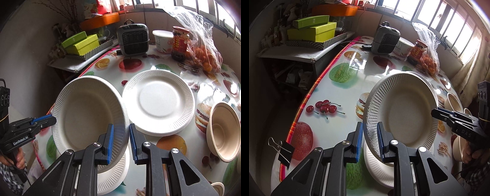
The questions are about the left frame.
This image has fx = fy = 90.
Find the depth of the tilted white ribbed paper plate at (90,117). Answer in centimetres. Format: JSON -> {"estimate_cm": 15.1}
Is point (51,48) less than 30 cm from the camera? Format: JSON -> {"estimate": false}
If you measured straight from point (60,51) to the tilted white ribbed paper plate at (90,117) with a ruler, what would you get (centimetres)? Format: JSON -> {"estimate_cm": 85.7}
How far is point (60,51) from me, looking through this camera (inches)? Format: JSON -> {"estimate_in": 24.7}
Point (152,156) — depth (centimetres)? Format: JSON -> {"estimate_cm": 6.2}
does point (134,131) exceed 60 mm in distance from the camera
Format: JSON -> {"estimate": true}
